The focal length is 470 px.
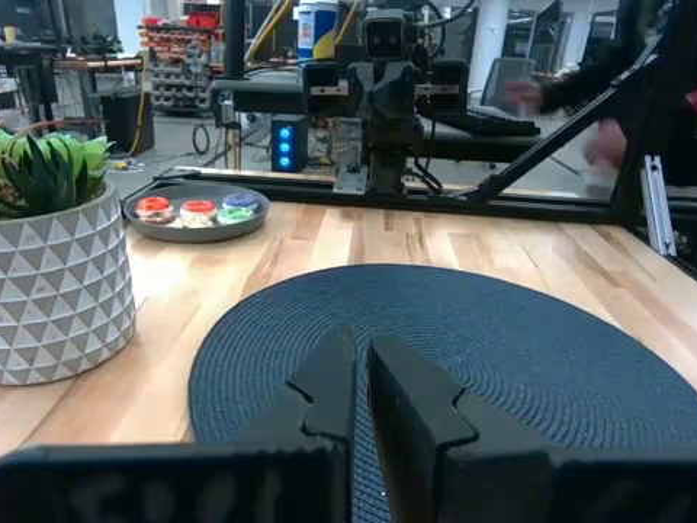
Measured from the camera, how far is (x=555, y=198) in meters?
0.621

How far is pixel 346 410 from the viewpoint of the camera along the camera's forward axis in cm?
6.6

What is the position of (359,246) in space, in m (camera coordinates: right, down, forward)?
(0.010, -0.015, 0.476)

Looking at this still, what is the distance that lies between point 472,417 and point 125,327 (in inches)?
12.36

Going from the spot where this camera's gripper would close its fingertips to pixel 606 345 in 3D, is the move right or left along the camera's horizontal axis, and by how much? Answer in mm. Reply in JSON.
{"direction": "right", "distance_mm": 183}

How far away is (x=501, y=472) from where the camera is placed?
0.045 metres

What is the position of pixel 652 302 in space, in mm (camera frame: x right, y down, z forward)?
(265, 36, 423)

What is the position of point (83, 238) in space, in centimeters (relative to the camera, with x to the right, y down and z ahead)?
(-18.2, -1.5, 31.1)

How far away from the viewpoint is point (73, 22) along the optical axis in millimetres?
3440

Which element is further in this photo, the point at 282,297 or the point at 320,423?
the point at 282,297

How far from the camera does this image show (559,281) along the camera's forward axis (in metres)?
0.448

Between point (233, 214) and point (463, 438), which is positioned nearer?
point (463, 438)

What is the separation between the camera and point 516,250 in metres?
0.498

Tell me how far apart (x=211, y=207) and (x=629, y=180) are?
54.9cm

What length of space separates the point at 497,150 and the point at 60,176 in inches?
23.50

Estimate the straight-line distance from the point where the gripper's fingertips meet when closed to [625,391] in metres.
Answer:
0.269

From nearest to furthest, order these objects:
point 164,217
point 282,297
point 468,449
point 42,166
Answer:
point 468,449, point 42,166, point 282,297, point 164,217

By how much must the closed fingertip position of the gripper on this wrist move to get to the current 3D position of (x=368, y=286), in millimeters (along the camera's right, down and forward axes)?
(12, 2, 302)

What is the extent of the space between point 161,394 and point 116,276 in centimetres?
10.6

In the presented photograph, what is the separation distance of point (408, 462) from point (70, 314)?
304mm

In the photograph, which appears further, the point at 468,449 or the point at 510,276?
the point at 510,276

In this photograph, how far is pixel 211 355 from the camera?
311 mm

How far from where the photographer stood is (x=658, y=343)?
36.8 cm

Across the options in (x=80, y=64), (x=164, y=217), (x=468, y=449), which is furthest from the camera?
(x=80, y=64)

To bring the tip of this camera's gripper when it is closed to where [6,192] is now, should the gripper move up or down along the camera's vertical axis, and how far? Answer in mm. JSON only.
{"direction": "up", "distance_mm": 64}

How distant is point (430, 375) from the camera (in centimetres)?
8.0

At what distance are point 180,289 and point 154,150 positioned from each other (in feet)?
10.760
